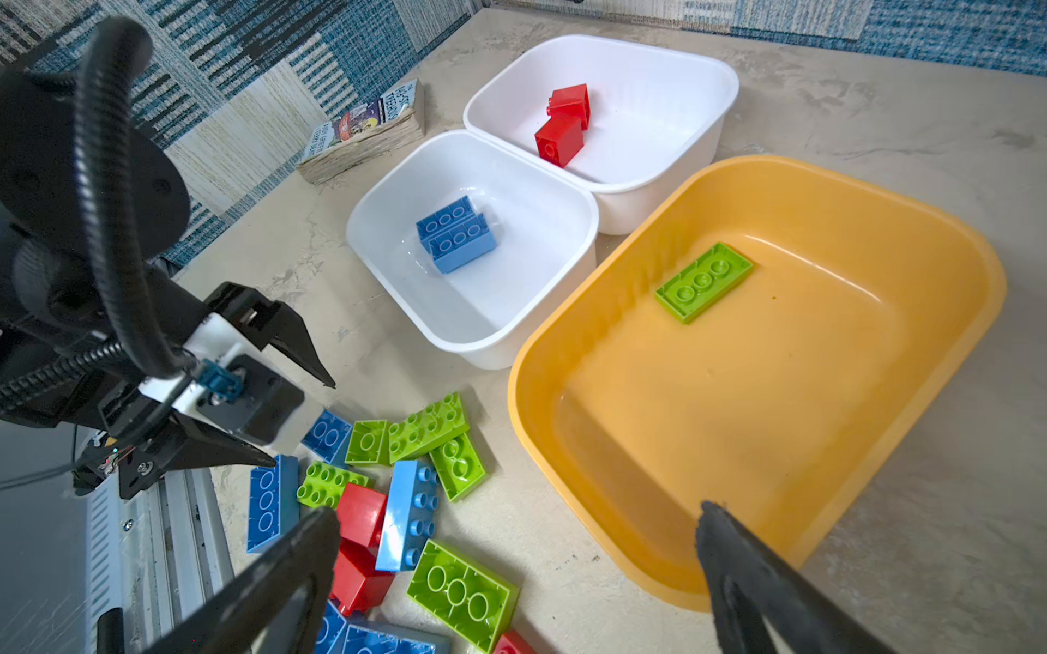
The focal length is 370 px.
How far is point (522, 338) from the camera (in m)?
0.27
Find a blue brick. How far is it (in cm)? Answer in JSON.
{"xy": [409, 527], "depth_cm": 24.4}
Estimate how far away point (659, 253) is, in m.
0.27
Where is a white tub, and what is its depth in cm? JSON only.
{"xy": [663, 96], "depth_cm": 36.3}
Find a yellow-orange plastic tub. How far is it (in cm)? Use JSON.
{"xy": [754, 410], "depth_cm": 23.6}
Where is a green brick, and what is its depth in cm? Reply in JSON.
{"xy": [703, 282], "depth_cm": 27.9}
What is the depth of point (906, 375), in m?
0.21
